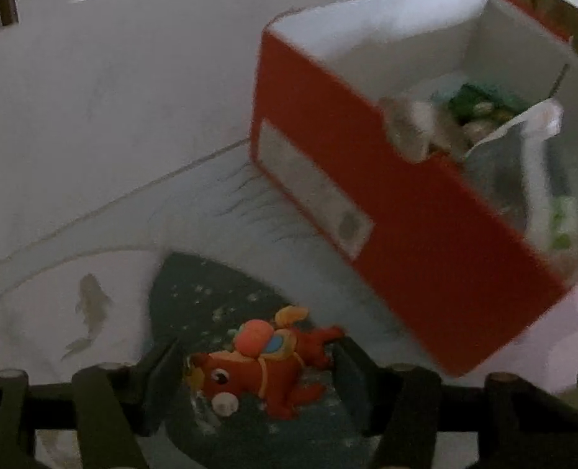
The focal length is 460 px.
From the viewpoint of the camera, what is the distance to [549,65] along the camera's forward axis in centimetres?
35.2

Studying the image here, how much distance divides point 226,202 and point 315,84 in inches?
4.48

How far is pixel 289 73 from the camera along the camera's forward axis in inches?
9.44

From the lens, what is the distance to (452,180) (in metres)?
0.19

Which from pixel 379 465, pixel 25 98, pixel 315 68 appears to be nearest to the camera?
pixel 379 465

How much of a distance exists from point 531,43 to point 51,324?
1.441ft

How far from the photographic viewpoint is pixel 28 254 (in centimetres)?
25.2

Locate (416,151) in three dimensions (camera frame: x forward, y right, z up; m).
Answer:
(0.202, 0.058, 0.038)

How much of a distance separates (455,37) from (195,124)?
0.25 meters

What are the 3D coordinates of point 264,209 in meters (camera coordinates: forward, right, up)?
(0.319, -0.017, 0.017)

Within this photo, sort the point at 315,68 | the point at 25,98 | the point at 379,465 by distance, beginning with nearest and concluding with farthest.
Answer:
the point at 379,465, the point at 315,68, the point at 25,98

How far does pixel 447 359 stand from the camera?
9.75 inches

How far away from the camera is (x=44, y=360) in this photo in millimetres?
215

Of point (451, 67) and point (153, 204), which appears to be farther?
point (451, 67)

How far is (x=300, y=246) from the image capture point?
302 millimetres

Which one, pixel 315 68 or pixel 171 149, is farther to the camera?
pixel 171 149

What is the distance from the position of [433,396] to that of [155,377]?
0.207 feet

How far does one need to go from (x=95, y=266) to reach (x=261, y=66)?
0.492ft

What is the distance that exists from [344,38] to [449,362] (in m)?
0.21

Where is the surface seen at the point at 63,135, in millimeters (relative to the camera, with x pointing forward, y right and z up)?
(307, -167, 74)

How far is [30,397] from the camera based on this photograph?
8.2cm

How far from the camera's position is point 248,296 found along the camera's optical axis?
0.27m

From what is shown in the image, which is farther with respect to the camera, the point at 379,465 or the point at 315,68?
the point at 315,68
